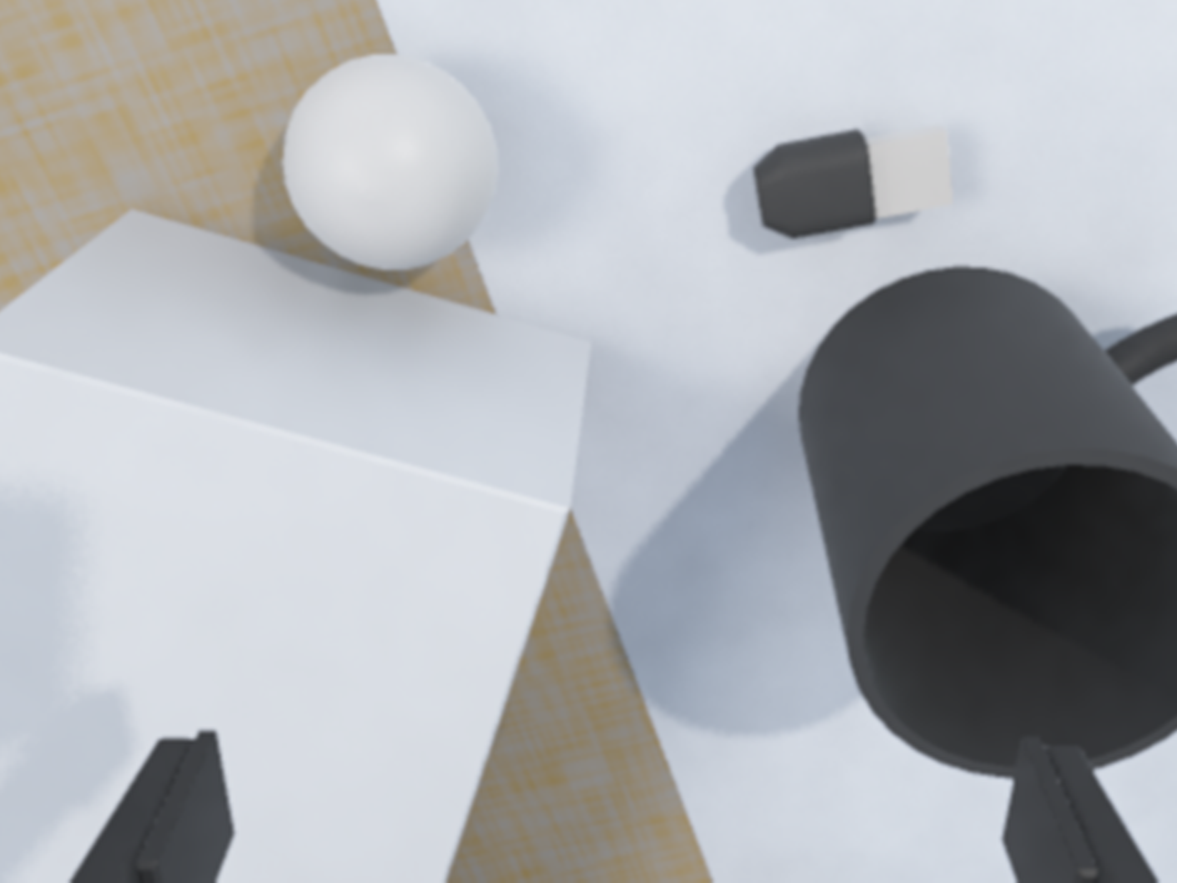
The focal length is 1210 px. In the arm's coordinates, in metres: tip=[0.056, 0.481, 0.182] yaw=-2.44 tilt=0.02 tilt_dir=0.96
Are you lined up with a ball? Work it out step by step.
Ball: at (390, 160)
Going straight down, the gripper lands at: (641, 281)
Error right in the image: about -0.047 m
Error up in the image: about 0.039 m
Image right, in the arm's axes = (cos(yaw), sin(yaw)) = (cos(-2.44), sin(-2.44)) = (-0.764, -0.645)
Image up, in the arm's axes = (-sin(yaw), cos(yaw)) = (0.645, -0.764)
Move = error right * image right + error up * image up = -0.047 * (-0.764, -0.645) + 0.039 * (0.645, -0.764) = (0.061, 0.001) m
Target = tip + move = (0.056, 0.481) + (0.061, 0.001) = (0.117, 0.482) m
Length of the move = sqrt(0.061^2 + 0.001^2) = 0.061 m
Lined up (within 0.02 m)? 0.061 >= 0.02, so no
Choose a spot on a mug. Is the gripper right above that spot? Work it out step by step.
Mug: at (1031, 557)
Going straight down, the gripper lands at: (641, 281)
Error right in the image: about 0.093 m
Error up in the image: about -0.059 m
Image right, in the arm's axes = (cos(yaw), sin(yaw)) = (cos(-2.44), sin(-2.44)) = (-0.764, -0.645)
Image up, in the arm's axes = (-sin(yaw), cos(yaw)) = (0.645, -0.764)
Move = error right * image right + error up * image up = 0.093 * (-0.764, -0.645) + (-0.059) * (0.645, -0.764) = (-0.109, -0.015) m
Target = tip + move = (0.056, 0.481) + (-0.109, -0.015) = (-0.053, 0.466) m
Length of the move = sqrt((-0.109)^2 + (-0.015)^2) = 0.110 m
Lined up (within 0.02 m)? 0.110 >= 0.02, so no
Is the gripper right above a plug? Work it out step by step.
Plug: at (851, 180)
Going straight down, the gripper lands at: (641, 281)
Error right in the image: about 0.044 m
Error up in the image: about 0.029 m
Image right, in the arm's axes = (cos(yaw), sin(yaw)) = (cos(-2.44), sin(-2.44)) = (-0.764, -0.645)
Image up, in the arm's axes = (-sin(yaw), cos(yaw)) = (0.645, -0.764)
Move = error right * image right + error up * image up = 0.044 * (-0.764, -0.645) + 0.029 * (0.645, -0.764) = (-0.015, -0.051) m
Target = tip + move = (0.056, 0.481) + (-0.015, -0.051) = (0.041, 0.430) m
Length of the move = sqrt((-0.015)^2 + (-0.051)^2) = 0.053 m
Lined up (within 0.02 m)? 0.053 >= 0.02, so no
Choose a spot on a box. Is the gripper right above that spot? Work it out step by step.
Box: at (265, 547)
Going straight down, the gripper lands at: (641, 281)
Error right in the image: about -0.068 m
Error up in the image: about -0.024 m
Image right, in the arm's axes = (cos(yaw), sin(yaw)) = (cos(-2.44), sin(-2.44)) = (-0.764, -0.645)
Image up, in the arm's axes = (-sin(yaw), cos(yaw)) = (0.645, -0.764)
Move = error right * image right + error up * image up = -0.068 * (-0.764, -0.645) + (-0.024) * (0.645, -0.764) = (0.036, 0.062) m
Target = tip + move = (0.056, 0.481) + (0.036, 0.062) = (0.092, 0.543) m
Length of the move = sqrt(0.036^2 + 0.062^2) = 0.072 m
Lined up (within 0.02 m)? 0.072 >= 0.02, so no
